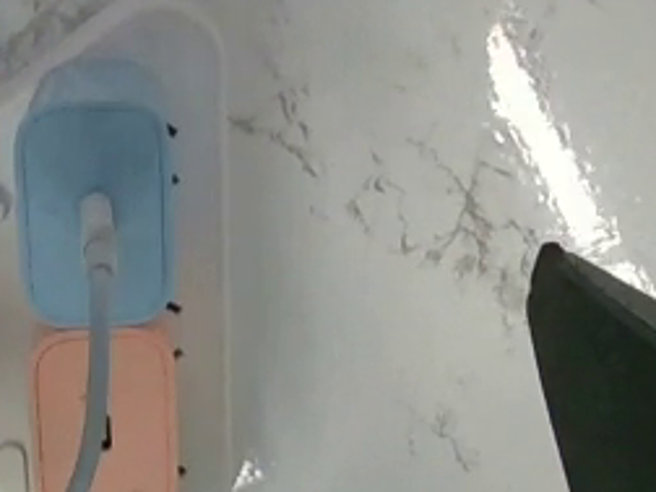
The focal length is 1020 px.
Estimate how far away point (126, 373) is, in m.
0.189
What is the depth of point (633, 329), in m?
0.109
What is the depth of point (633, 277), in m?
0.254
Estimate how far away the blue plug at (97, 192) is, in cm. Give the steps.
Physical span ≈ 2.7 cm
Endpoints: (19, 196), (170, 189)
Apparent span = √((170 - 19)² + (196 - 189)²) = 151 px
Distance = focal length × physical span / apparent span = 1020 × 2.7 / 151 = 18.2 cm
